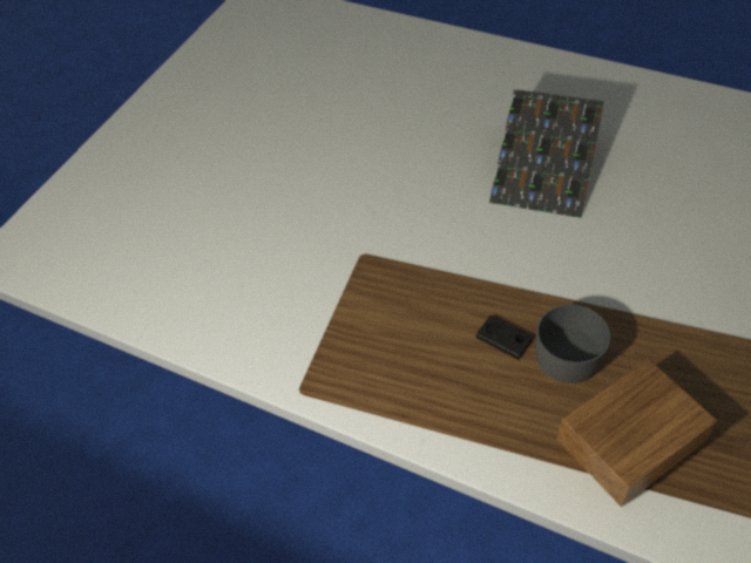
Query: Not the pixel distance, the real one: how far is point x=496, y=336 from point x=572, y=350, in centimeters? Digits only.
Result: 9
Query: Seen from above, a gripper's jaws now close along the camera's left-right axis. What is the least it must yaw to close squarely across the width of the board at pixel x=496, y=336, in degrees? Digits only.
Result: 50
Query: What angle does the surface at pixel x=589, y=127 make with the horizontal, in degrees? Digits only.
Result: 24
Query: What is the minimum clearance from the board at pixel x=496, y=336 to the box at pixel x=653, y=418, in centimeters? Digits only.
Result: 11
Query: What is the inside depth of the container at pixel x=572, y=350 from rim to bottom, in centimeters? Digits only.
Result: 4
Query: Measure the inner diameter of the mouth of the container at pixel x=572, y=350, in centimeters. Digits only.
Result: 8
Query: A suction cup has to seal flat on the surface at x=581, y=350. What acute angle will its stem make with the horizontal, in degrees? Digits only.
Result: 90
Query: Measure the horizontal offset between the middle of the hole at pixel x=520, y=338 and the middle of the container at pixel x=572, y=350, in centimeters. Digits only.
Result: 6
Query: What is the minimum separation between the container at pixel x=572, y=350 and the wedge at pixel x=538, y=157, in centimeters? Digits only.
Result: 19
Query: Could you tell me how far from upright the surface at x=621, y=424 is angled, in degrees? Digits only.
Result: 90
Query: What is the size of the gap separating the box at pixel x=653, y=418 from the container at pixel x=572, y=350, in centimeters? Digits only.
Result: 3
